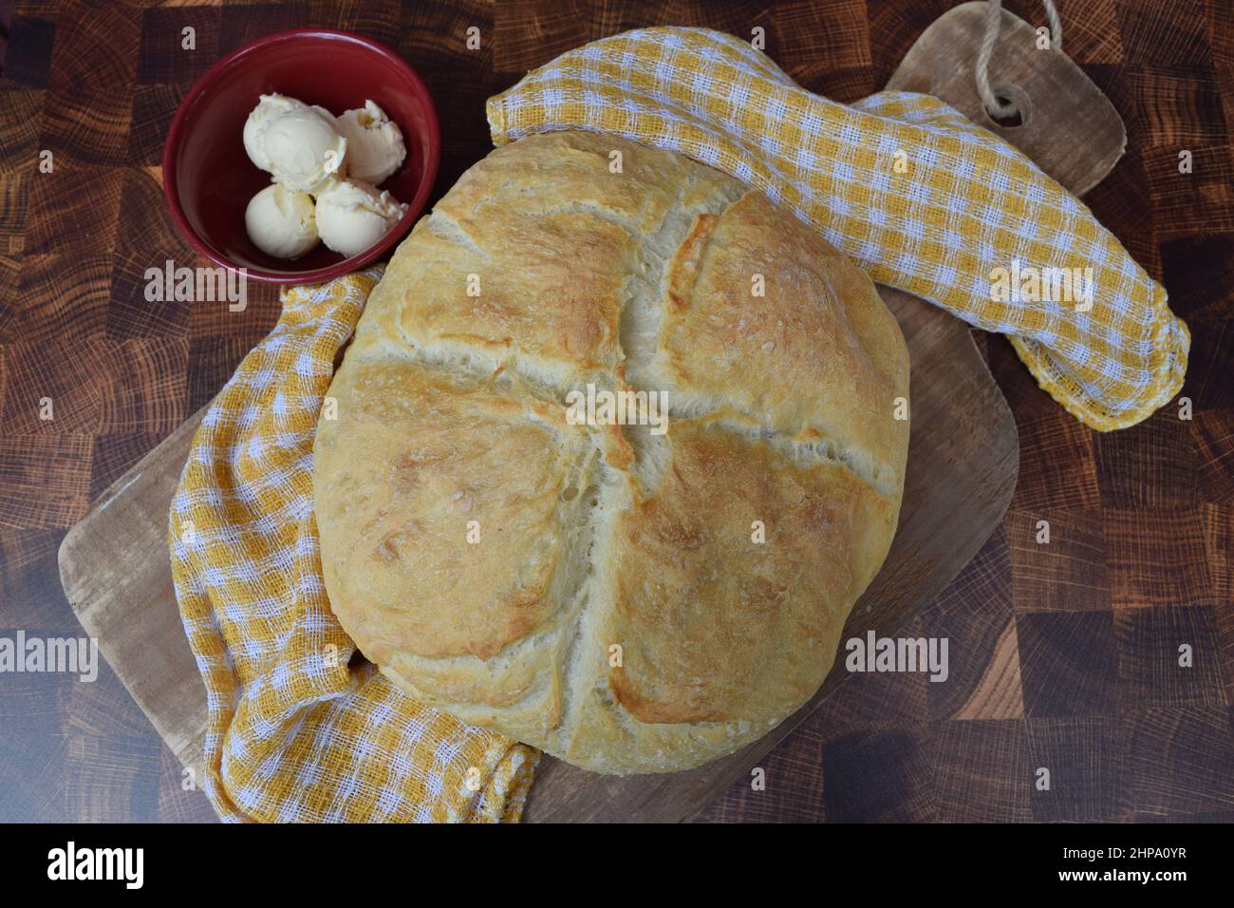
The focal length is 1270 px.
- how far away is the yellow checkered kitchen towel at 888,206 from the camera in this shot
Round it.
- approx. 22 inches
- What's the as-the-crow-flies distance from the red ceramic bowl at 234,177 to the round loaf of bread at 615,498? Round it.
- approx. 10 inches
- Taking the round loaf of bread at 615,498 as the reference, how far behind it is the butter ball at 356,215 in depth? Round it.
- approx. 3 inches
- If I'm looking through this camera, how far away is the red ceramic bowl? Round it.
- approx. 23 inches
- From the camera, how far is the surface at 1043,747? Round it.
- approx. 24 inches
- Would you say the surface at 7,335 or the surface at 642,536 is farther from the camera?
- the surface at 7,335
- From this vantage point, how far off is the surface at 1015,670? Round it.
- approx. 24 inches
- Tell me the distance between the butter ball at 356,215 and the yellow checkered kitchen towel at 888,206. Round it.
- approx. 9 inches
